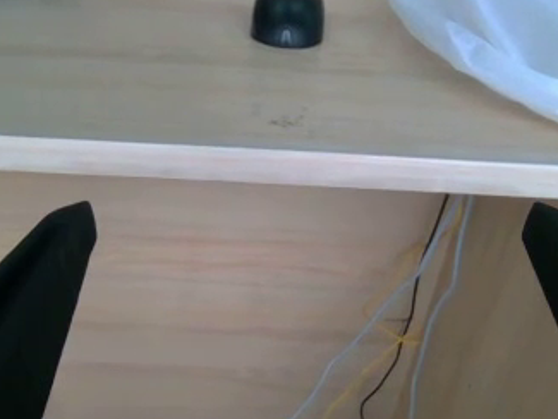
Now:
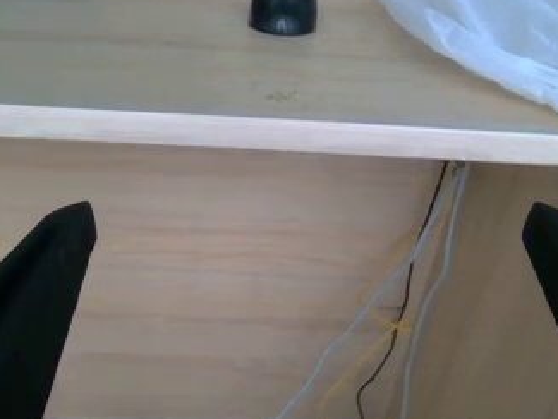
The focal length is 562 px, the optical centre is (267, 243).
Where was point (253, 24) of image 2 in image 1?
[255, 36]
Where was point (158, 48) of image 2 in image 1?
[152, 64]
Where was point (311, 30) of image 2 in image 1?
[318, 41]
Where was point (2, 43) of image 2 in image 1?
out of view
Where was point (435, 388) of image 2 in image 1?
[442, 404]
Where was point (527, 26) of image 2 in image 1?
out of view
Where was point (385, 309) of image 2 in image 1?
[390, 321]
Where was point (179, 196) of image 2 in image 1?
[178, 205]
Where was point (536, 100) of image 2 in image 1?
out of view
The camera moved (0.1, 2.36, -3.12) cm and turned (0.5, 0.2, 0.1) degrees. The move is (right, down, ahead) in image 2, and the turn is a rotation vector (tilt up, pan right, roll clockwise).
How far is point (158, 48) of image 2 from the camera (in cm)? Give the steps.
Same point in image 1: (152, 64)
Lens distortion: small
Corrected for the turn = (152, 64) rotated by (-0.5, -0.2, -0.1) degrees = (150, 69)
Parallax in y = 69 - 48 = 21 px
Pixels from centre = 69 - 243 = -174 px
Depth = (focal length * move down - pixels from centre * move ahead) / parallax = (562 * 2.36 - (-174) * (-3.12)) / 21 = (1326.32 - 542.88) / 21 = 783.44 / 21 = 37.3 cm
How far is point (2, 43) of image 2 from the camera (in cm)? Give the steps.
Same point in image 1: out of view, so can't triangulate
Depth ~ 36.1 cm
